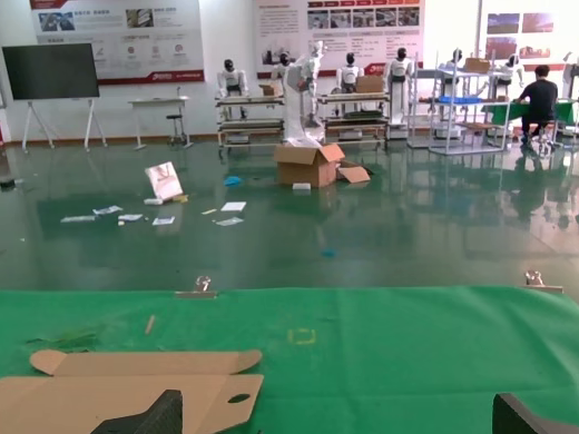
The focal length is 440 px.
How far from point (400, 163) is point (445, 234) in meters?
2.411

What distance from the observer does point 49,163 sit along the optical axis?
620.9 centimetres

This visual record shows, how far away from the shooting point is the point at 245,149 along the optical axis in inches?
271.75

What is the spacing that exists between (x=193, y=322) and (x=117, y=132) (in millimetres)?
7145

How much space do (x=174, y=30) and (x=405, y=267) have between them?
216.86 inches

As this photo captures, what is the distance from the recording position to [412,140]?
6.808 metres

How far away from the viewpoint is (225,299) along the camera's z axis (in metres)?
0.753

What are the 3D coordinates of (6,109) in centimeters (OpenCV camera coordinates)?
(-437.0, -165.9, 689.5)

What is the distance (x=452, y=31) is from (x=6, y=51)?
21.654 feet

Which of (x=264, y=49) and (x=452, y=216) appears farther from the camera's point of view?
(x=264, y=49)

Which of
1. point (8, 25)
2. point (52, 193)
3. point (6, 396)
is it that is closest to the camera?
point (6, 396)

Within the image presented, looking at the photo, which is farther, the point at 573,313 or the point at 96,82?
the point at 96,82

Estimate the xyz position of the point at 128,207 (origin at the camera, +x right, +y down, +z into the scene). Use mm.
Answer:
(-1543, -90, 4268)

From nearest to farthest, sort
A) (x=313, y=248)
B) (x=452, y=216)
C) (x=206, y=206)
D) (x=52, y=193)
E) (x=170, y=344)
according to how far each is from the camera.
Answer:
(x=170, y=344), (x=313, y=248), (x=452, y=216), (x=206, y=206), (x=52, y=193)

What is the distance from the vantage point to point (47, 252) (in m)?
3.324

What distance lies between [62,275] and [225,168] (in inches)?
116.12

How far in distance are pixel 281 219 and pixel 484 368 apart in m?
3.367

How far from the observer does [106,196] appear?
4.640 meters

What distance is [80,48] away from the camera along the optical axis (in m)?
6.576

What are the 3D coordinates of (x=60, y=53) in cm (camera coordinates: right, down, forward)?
(-338.5, -241.7, 657.9)

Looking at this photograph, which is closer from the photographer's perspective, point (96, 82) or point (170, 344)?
point (170, 344)

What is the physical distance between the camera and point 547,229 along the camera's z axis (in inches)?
138.15

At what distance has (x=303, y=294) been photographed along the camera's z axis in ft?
2.479
